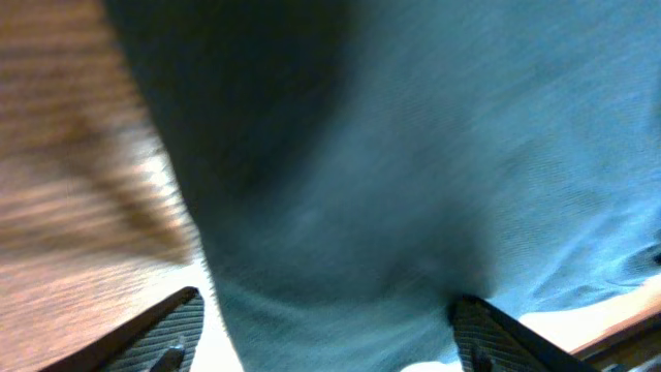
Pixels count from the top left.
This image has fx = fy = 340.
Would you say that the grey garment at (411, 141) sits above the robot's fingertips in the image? Yes.
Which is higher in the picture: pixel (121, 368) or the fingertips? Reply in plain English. The fingertips are higher in the picture.
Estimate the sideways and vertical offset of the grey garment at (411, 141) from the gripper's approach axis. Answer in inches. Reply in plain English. The alignment correction needed for the grey garment at (411, 141) in the gripper frame is 1.0 in to the right and 1.6 in up.
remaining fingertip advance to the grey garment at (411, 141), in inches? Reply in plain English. To be level with the grey garment at (411, 141), the gripper must still advance 1.0 in.
